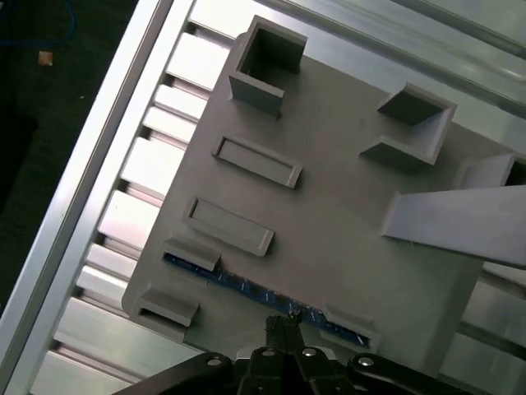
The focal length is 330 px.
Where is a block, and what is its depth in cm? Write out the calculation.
Pixel: (255, 158)
Endpoints: (218, 143), (298, 176)
Size in the image = √((298 - 218)² + (176 - 143)²) = 87 px
Actual size ≈ 5.5 cm
Depth = focal length · actual size / size in the image = 330 · 5.5 / 87 = 20.9 cm
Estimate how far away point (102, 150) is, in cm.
22.3
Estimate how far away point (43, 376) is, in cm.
21.9
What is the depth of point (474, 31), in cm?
23.0
